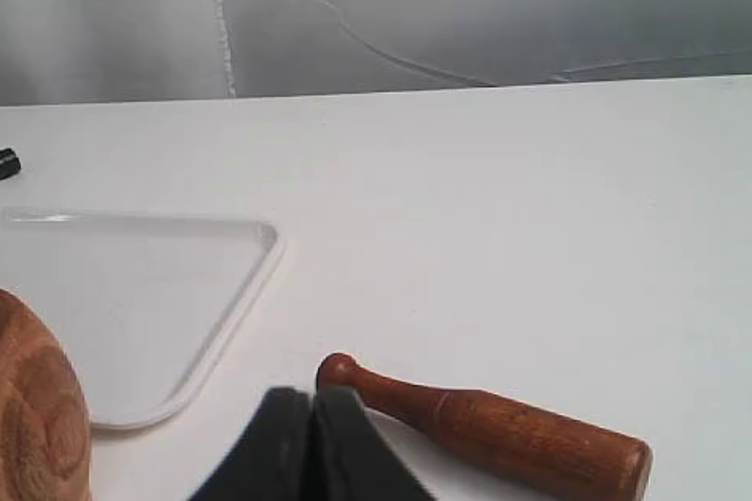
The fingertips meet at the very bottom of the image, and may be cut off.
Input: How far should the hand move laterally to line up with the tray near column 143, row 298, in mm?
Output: Estimate: 95 millimetres to the left.
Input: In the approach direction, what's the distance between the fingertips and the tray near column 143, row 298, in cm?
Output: About 35.4 centimetres along the axis.
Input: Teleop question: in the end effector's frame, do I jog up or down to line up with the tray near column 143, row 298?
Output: Go down.
